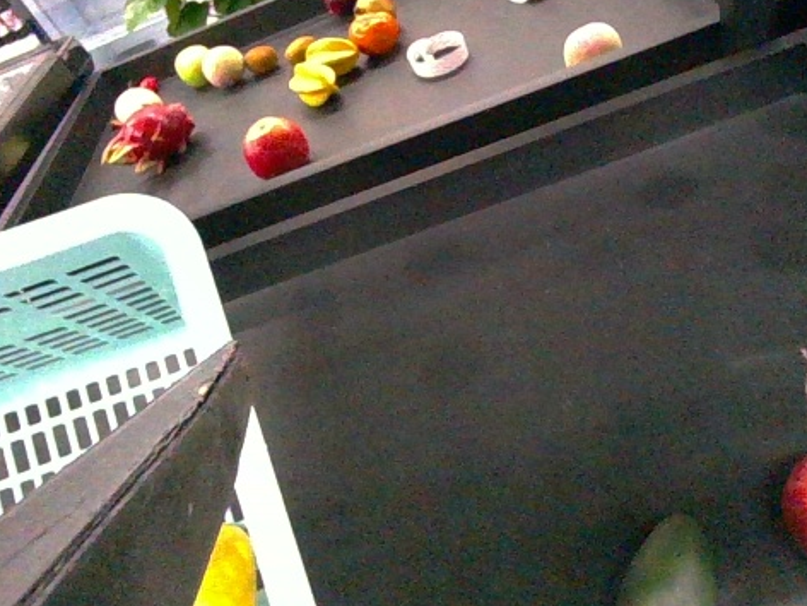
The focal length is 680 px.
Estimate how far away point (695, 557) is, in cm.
43.0
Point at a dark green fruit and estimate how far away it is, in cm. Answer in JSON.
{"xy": [667, 570], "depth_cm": 42.3}
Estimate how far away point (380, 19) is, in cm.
118.6
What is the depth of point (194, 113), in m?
1.27
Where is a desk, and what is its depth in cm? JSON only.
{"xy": [590, 230], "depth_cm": 73.0}
